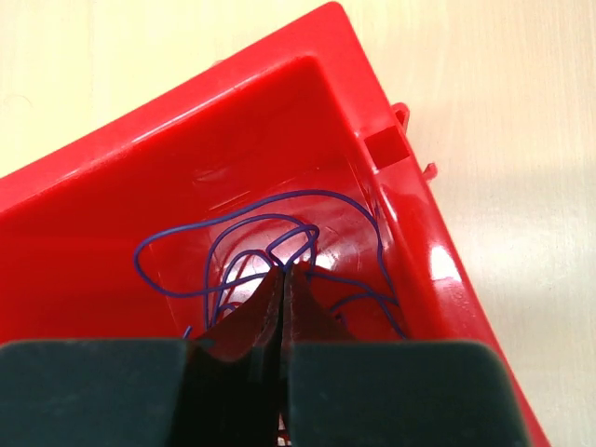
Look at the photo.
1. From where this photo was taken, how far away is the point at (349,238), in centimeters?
Approximately 14.8 centimeters.
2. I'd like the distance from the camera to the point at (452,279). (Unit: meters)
Approximately 0.071 meters.
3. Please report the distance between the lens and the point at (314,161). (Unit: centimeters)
Approximately 13.8 centimeters.
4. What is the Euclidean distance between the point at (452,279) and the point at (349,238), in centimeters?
Approximately 7.8 centimeters.
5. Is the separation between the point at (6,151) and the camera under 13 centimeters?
No.
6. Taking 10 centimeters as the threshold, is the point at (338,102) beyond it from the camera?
No.
